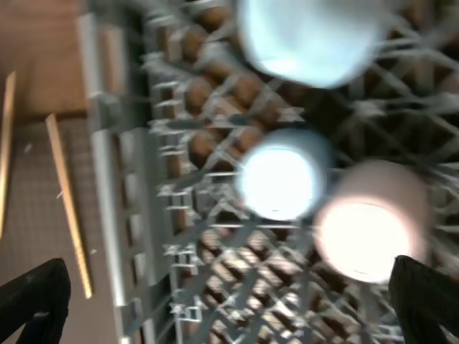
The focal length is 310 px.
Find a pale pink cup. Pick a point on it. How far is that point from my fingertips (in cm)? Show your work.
Where the fingertips would meet: at (231, 284), depth ≈ 9.5 cm
Pale pink cup: at (372, 224), depth ≈ 18.0 cm
Forward = object depth - fingertip depth = 18.0 - 9.5 = 8.5 cm
Right of the fingertips ≈ 8.2 cm
Down from the fingertips ≈ -0.4 cm
Total distance = sqrt(forward^2 + right^2 + down^2) = sqrt(8.5^2 + 8.2^2 + (-0.4)^2) = 11.8 cm
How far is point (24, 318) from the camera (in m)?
0.069
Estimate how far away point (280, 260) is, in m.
0.317
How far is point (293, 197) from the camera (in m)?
0.211
